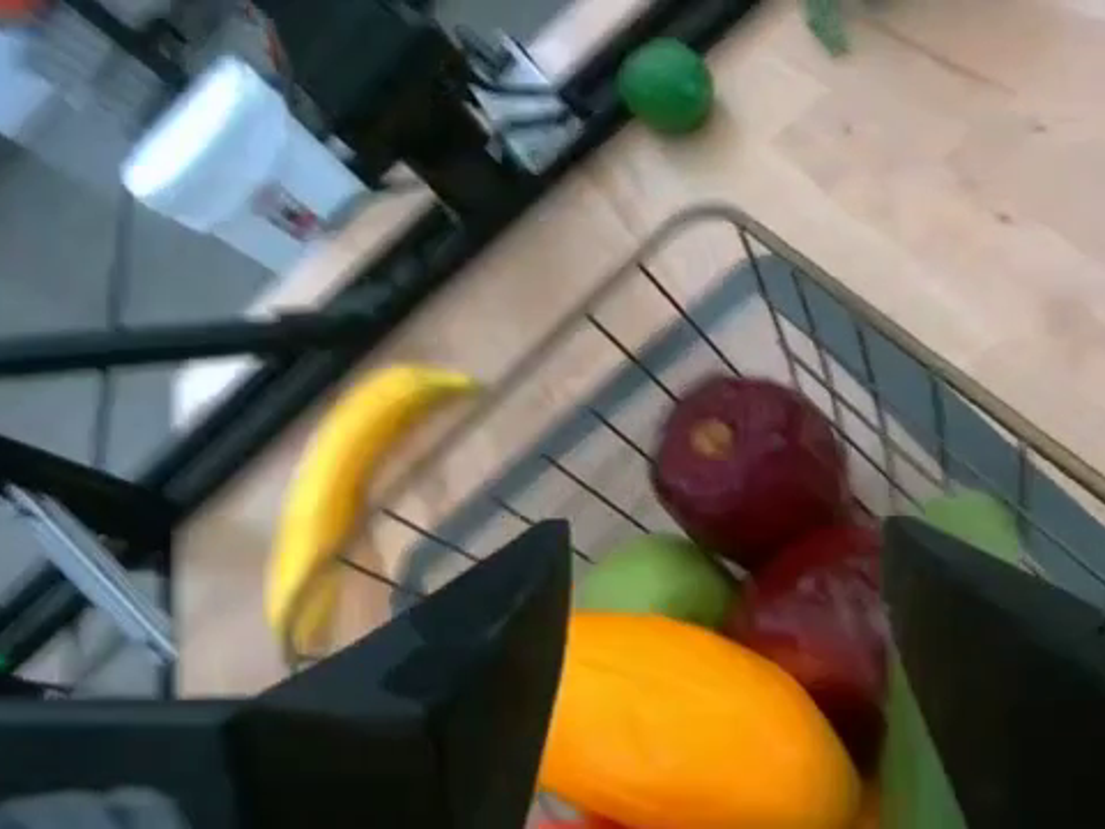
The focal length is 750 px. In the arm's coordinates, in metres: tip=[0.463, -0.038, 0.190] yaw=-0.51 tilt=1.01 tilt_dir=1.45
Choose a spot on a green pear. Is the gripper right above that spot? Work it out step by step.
Green pear: at (657, 576)
Going straight down, the gripper lands at: (981, 729)
Error right in the picture ≈ -0.088 m
Error up in the picture ≈ 0.049 m
Picture right, in the arm's axes = (cos(yaw), sin(yaw)) = (cos(-0.51), sin(-0.51)) = (0.873, -0.488)
Picture up, in the arm's axes = (-sin(yaw), cos(yaw)) = (0.488, 0.873)
Move = error right × picture right + error up × picture up = -0.088 × (0.873, -0.488) + 0.049 × (0.488, 0.873) = (-0.053, 0.086) m
New position = tip + move = (0.463, -0.038) + (-0.053, 0.086) = (0.410, 0.048) m
Distance to move = √((-0.053)² + 0.086²) = 0.101 m
Lined up (within 0.02 m)? 0.101 ≥ 0.02, so no
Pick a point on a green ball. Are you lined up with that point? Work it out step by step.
Green ball: at (666, 88)
Going straight down, the gripper lands at: (981, 729)
Error right in the picture ≈ -0.095 m
Error up in the picture ≈ 0.360 m
Picture right, in the arm's axes = (cos(yaw), sin(yaw)) = (cos(-0.51), sin(-0.51)) = (0.873, -0.488)
Picture up, in the arm's axes = (-sin(yaw), cos(yaw)) = (0.488, 0.873)
Move = error right × picture right + error up × picture up = -0.095 × (0.873, -0.488) + 0.360 × (0.488, 0.873) = (0.093, 0.361) m
New position = tip + move = (0.463, -0.038) + (0.093, 0.361) = (0.556, 0.323) m
Distance to move = √(0.093² + 0.361²) = 0.373 m
Lined up (within 0.02 m)? 0.373 ≥ 0.02, so no
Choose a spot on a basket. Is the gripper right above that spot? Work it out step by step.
Basket: at (719, 302)
Going straight down, the gripper lands at: (981, 729)
Error right in the picture ≈ -0.086 m
Error up in the picture ≈ 0.217 m
Picture right, in the arm's axes = (cos(yaw), sin(yaw)) = (cos(-0.51), sin(-0.51)) = (0.873, -0.488)
Picture up, in the arm's axes = (-sin(yaw), cos(yaw)) = (0.488, 0.873)
Move = error right × picture right + error up × picture up = -0.086 × (0.873, -0.488) + 0.217 × (0.488, 0.873) = (0.031, 0.231) m
New position = tip + move = (0.463, -0.038) + (0.031, 0.231) = (0.494, 0.193) m
Distance to move = √(0.031² + 0.231²) = 0.233 m
Lined up (within 0.02 m)? 0.233 ≥ 0.02, so no
